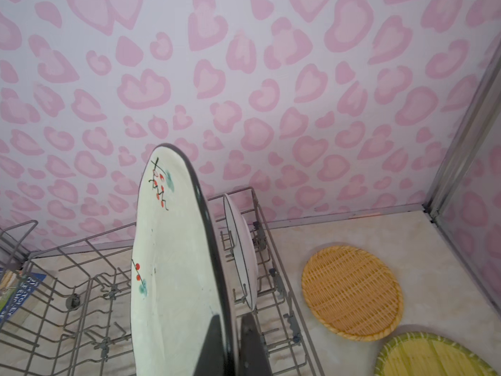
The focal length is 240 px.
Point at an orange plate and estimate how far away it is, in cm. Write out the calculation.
Location: (352, 292)
Edge pixels: (322, 323), (383, 262)
Apparent size = √((383 - 322)² + (323 - 262)²) = 86 px
Physical size ≈ 17.4 cm
Distance = focal length · physical size / apparent size = 240 · 17.4 / 86 = 48.6 cm
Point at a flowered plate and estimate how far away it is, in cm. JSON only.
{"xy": [171, 273], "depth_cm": 16.2}
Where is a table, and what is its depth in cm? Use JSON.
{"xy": [426, 259], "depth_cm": 49.0}
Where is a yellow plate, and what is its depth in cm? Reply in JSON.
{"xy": [441, 370], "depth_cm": 36.6}
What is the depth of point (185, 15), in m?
0.370
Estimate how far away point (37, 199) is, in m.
0.628
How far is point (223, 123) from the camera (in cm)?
48.0
